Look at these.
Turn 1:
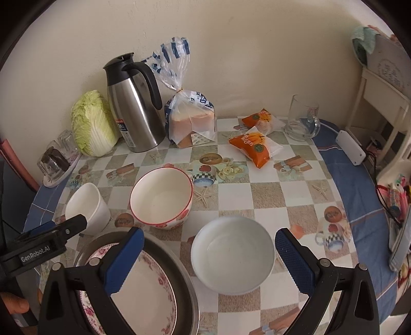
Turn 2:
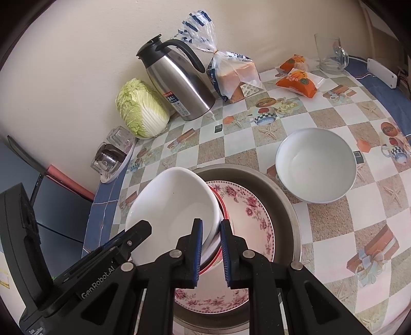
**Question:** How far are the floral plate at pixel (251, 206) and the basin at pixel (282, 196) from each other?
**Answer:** 4.3 cm

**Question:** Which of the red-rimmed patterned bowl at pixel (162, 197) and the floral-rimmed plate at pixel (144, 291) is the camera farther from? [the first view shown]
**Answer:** The red-rimmed patterned bowl

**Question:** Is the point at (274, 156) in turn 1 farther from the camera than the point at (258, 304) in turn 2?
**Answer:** Yes

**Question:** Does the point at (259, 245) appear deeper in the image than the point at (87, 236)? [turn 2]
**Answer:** No

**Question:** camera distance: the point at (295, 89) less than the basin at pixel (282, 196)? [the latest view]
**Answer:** No

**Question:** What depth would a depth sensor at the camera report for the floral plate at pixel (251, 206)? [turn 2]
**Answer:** 19.0 cm

